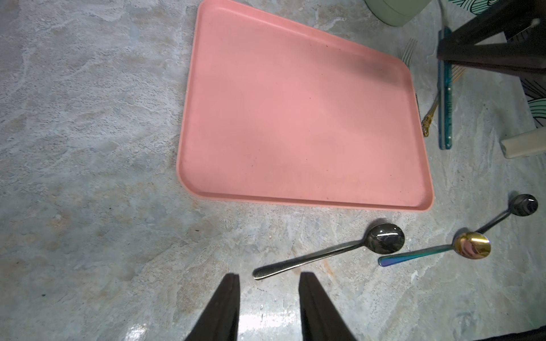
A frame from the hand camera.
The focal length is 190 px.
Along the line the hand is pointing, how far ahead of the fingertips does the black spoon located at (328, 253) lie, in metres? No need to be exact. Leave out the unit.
0.11
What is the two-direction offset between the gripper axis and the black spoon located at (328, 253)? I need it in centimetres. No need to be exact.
right: 7 and down: 10
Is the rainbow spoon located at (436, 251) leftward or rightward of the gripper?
right
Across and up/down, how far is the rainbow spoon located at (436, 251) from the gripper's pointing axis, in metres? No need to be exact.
right: 0.25 and down: 0.14
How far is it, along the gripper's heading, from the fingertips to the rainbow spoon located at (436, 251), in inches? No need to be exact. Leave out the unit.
6
